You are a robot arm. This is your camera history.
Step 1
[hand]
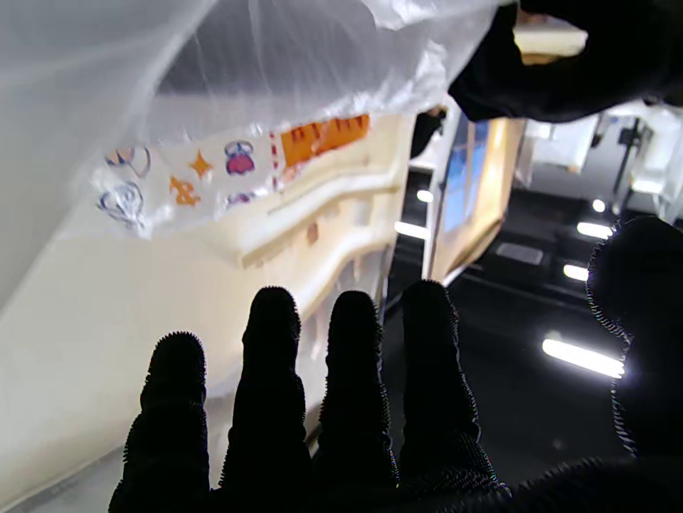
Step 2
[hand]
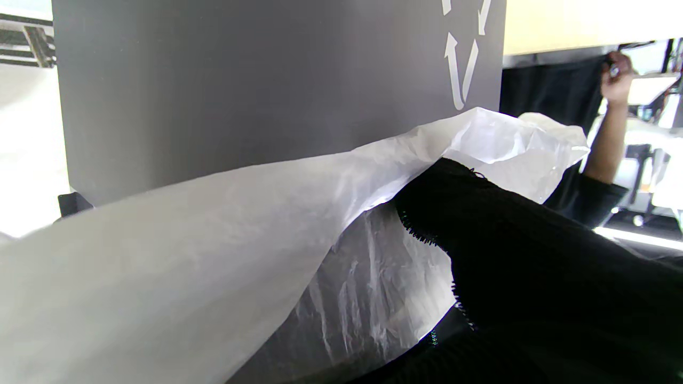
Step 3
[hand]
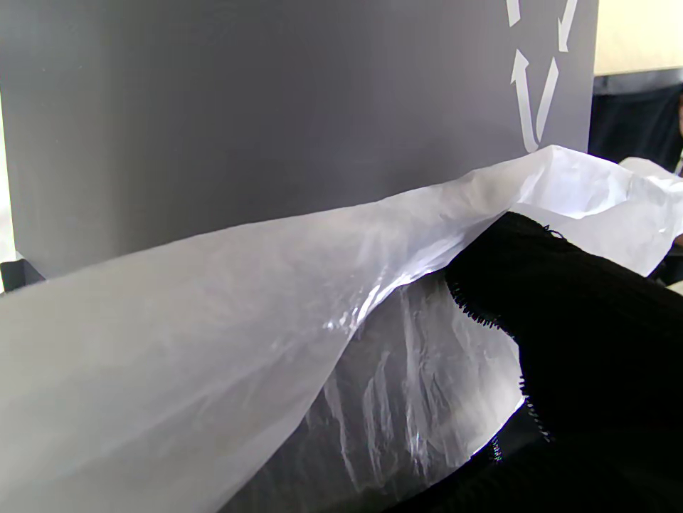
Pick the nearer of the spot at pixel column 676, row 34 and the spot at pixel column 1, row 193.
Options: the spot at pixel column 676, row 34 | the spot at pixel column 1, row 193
the spot at pixel column 1, row 193
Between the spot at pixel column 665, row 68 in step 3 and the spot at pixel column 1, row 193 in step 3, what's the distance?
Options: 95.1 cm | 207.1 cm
95.1 cm
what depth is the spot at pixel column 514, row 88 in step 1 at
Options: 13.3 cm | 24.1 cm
24.1 cm
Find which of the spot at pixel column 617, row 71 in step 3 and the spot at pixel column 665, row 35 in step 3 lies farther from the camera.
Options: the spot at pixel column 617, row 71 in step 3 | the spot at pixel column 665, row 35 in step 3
the spot at pixel column 617, row 71 in step 3
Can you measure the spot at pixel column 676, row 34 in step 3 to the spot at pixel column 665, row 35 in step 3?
1.3 cm
